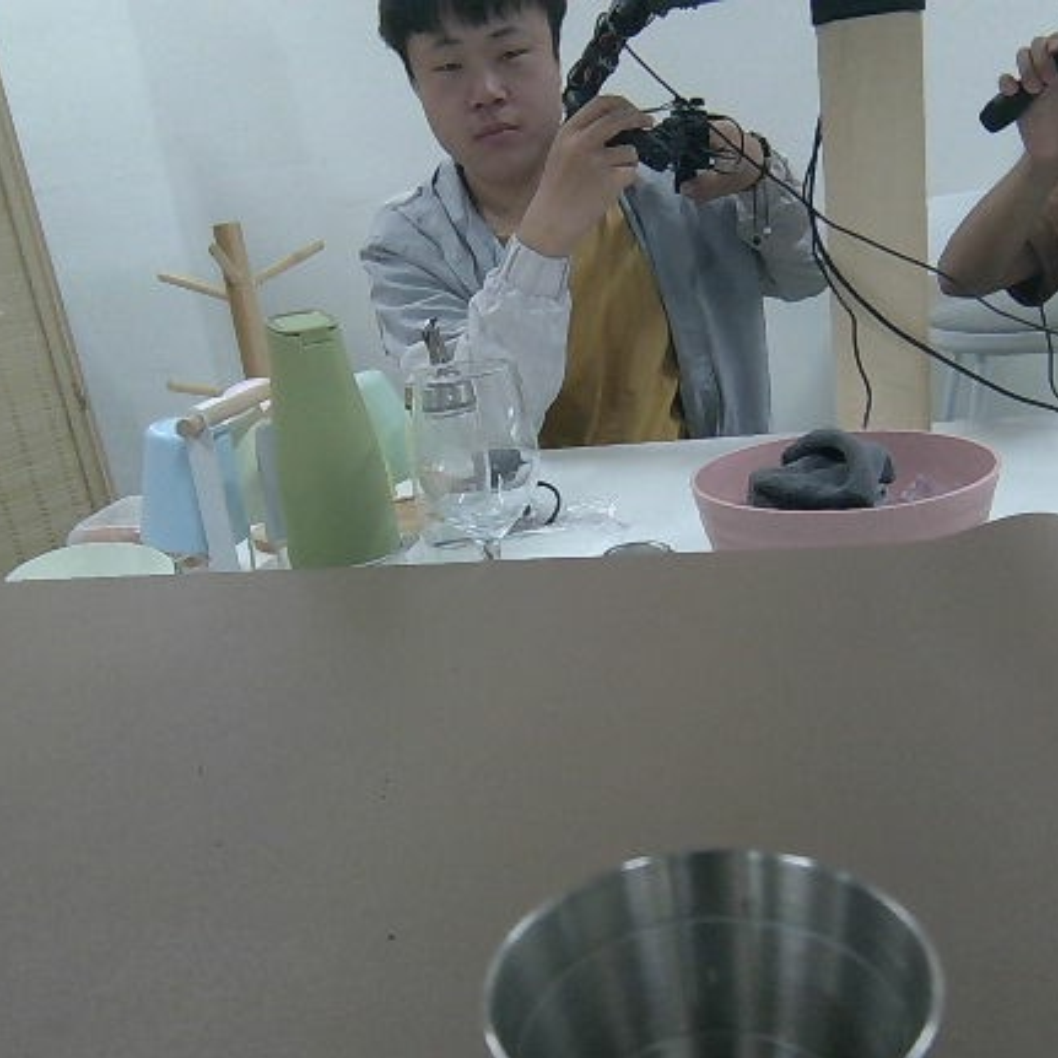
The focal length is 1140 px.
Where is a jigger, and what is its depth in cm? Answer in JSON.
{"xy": [708, 1012], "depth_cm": 14.2}
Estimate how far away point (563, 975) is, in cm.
13.4
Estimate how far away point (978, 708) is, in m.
0.405
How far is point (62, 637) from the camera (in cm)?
58.9
